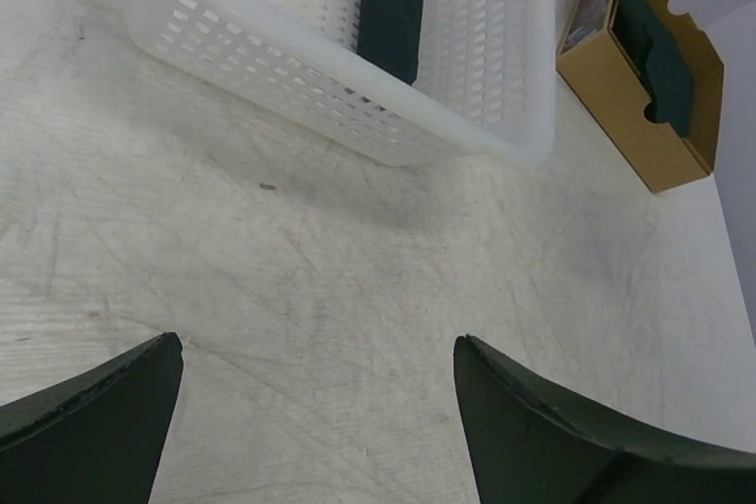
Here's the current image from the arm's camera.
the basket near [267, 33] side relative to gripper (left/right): left
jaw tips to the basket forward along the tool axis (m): 0.130
